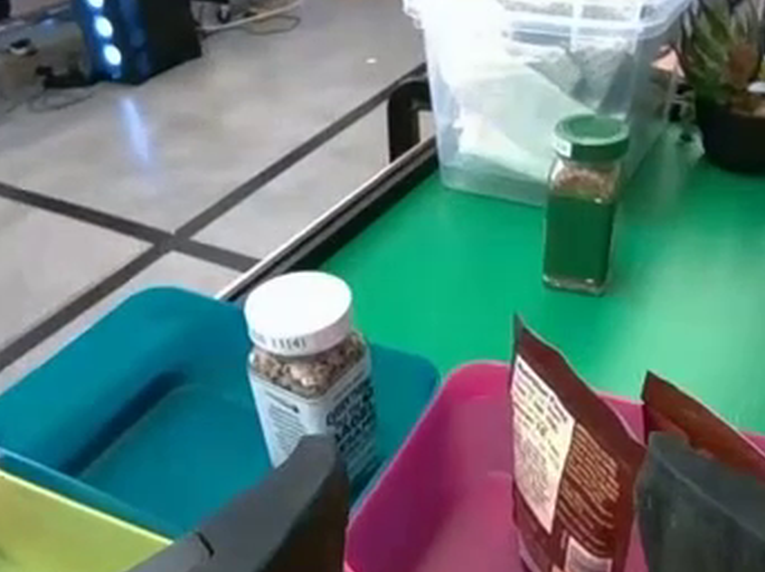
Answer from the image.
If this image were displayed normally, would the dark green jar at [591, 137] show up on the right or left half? Right
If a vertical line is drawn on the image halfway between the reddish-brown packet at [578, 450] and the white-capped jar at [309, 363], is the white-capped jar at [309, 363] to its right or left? Left
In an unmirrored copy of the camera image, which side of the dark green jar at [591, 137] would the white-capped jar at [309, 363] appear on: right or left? Left
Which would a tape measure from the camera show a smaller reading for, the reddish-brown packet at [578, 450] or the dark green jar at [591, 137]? The reddish-brown packet
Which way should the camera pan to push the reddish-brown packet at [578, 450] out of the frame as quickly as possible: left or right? Left
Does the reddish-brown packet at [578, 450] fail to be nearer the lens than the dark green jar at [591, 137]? No
